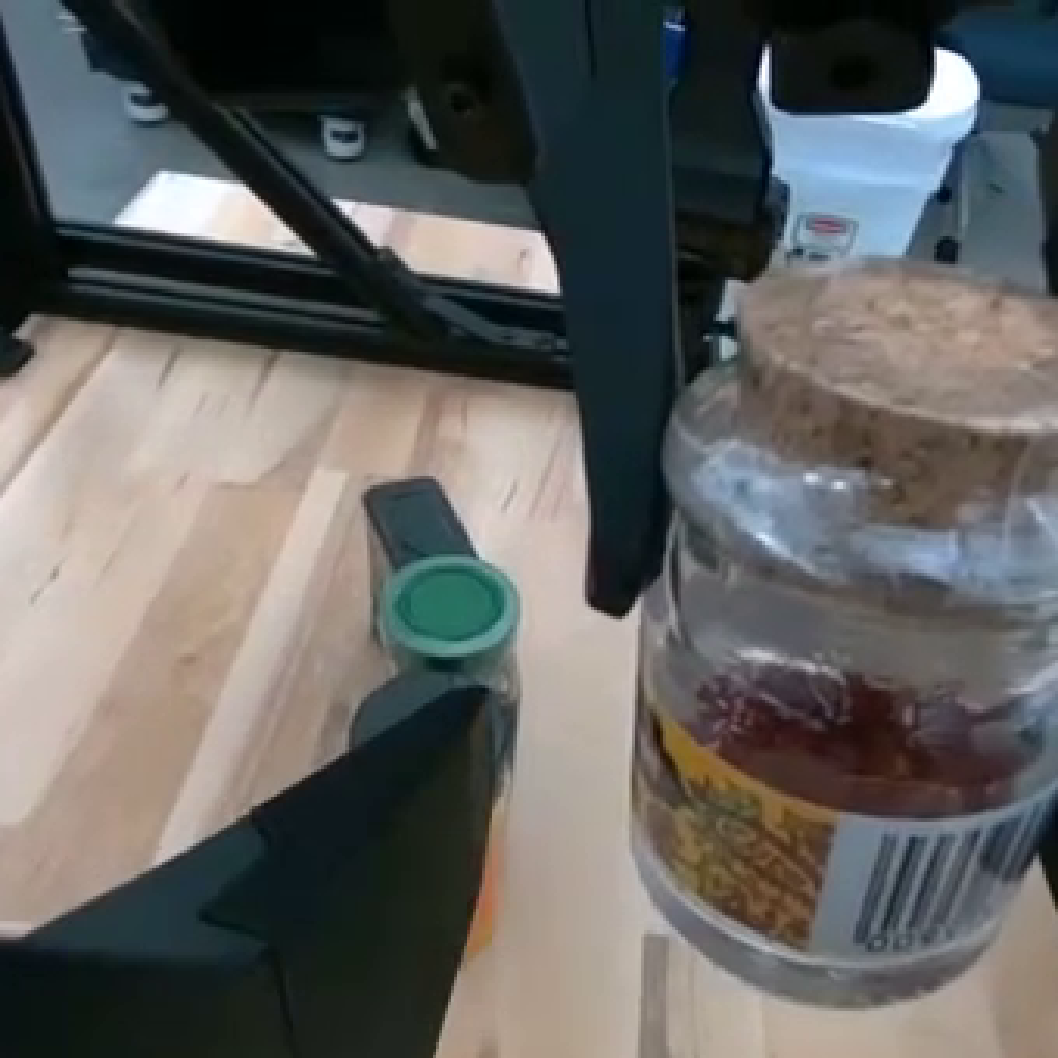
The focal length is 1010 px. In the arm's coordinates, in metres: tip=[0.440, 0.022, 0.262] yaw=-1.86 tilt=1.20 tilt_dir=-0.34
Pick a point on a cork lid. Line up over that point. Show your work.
Cork lid: pixel (938, 378)
Going straight down, the gripper lands at: (767, 739)
Offset right in the image ≈ 0.001 m
Offset up in the image ≈ -0.007 m (measured in the arm's xy plane; from this camera angle, the point appears above the landing spot)
Image right, in the arm's axes = (cos(yaw), sin(yaw)) = (cos(-1.86), sin(-1.86)) = (-0.285, -0.958)
Image up, in the arm's axes = (-sin(yaw), cos(yaw)) = (0.958, -0.285)
Move = offset right · image right + offset up · image up = 0.001 · (-0.285, -0.958) + (-0.007) · (0.958, -0.285) = (-0.007, 0.001) m
New position = tip + move = (0.440, 0.022) + (-0.007, 0.001) = (0.433, 0.023) m
Distance to move = √((-0.007)² + 0.001²) = 0.007 m
Lined up before moving (within 0.02 m)? 0.007 < 0.02, so yes
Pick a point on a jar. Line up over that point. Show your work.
Jar: pixel (919, 527)
Going straight down, the gripper lands at: (767, 739)
Offset right in the image ≈ 0.000 m
Offset up in the image ≈ -0.016 m (measured in the arm's xy plane; from this camera angle, the point appears above the landing spot)
Image right, in the arm's axes = (cos(yaw), sin(yaw)) = (cos(-1.86), sin(-1.86)) = (-0.285, -0.958)
Image up, in the arm's axes = (-sin(yaw), cos(yaw)) = (0.958, -0.285)
Move = offset right · image right + offset up · image up = 0.000 · (-0.285, -0.958) + (-0.016) · (0.958, -0.285) = (-0.015, 0.005) m
New position = tip + move = (0.440, 0.022) + (-0.015, 0.005) = (0.425, 0.027) m
Distance to move = √((-0.015)² + 0.005²) = 0.016 m
Lined up before moving (within 0.02 m)? 0.016 < 0.02, so yes
